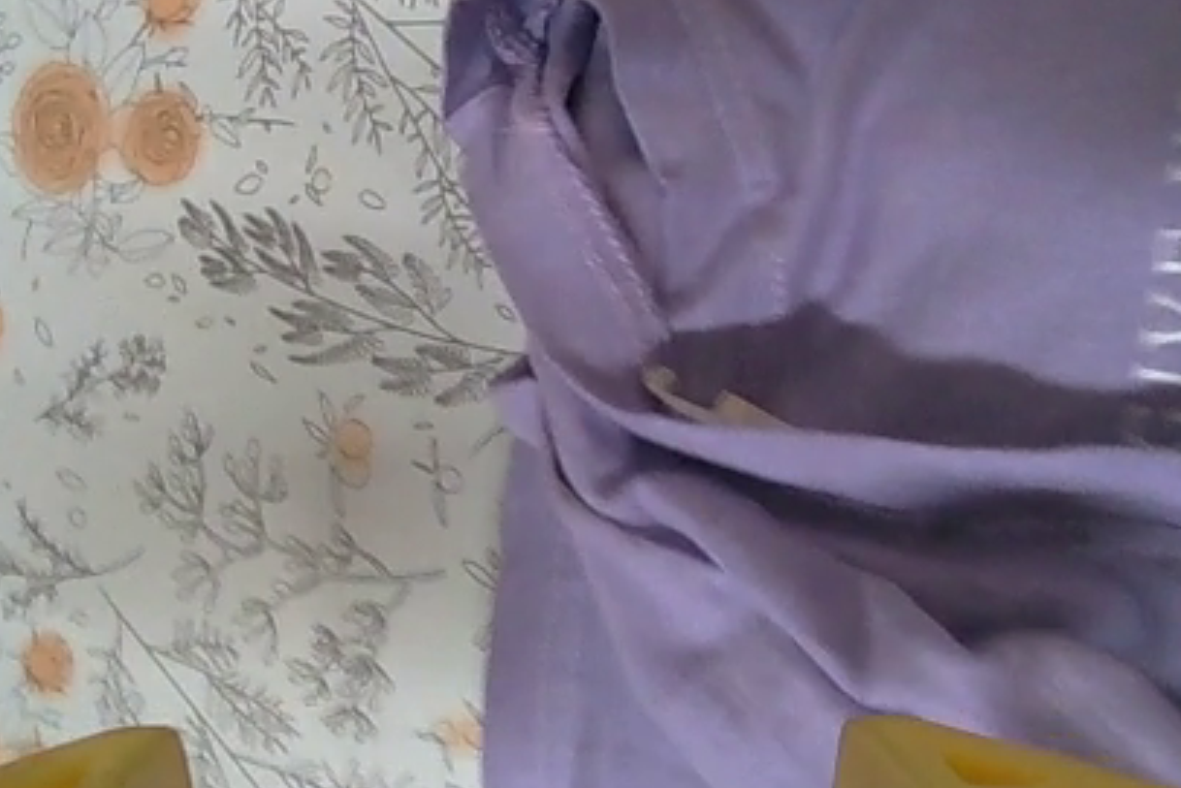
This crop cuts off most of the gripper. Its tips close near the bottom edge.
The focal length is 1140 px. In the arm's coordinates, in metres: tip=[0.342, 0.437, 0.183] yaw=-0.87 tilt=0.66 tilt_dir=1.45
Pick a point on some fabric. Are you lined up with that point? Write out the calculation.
Fabric: pixel (961, 263)
Where the gripper would land if lowered vertically: (781, 585)
Gap right in the image ≈ 0.025 m
Gap up in the image ≈ 0.050 m
Image right, in the arm's axes = (cos(yaw), sin(yaw)) = (cos(-0.87), sin(-0.87)) = (0.645, -0.764)
Image up, in the arm's axes = (-sin(yaw), cos(yaw)) = (0.764, 0.645)
Move = gap right × image right + gap up × image up = 0.025 × (0.645, -0.764) + 0.050 × (0.764, 0.645) = (0.054, 0.013) m
Goal = tip + move = (0.342, 0.437) + (0.054, 0.013) = (0.396, 0.450) m
Length of the move = √(0.054² + 0.013²) = 0.056 m
Lined up (within 0.02 m)? 0.056 ≥ 0.02, so no
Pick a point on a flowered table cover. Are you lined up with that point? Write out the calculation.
Flowered table cover: pixel (114, 431)
Where the gripper would land if lowered vertically: (781, 585)
Gap right in the image ≈ -0.211 m
Gap up in the image ≈ 0.018 m
Image right, in the arm's axes = (cos(yaw), sin(yaw)) = (cos(-0.87), sin(-0.87)) = (0.645, -0.764)
Image up, in the arm's axes = (-sin(yaw), cos(yaw)) = (0.764, 0.645)
Move = gap right × image right + gap up × image up = -0.211 × (0.645, -0.764) + 0.018 × (0.764, 0.645) = (-0.122, 0.173) m
Goal = tip + move = (0.342, 0.437) + (-0.122, 0.173) = (0.220, 0.610) m
Length of the move = √((-0.122)² + 0.173²) = 0.212 m
Lined up (within 0.02 m)? 0.212 ≥ 0.02, so no
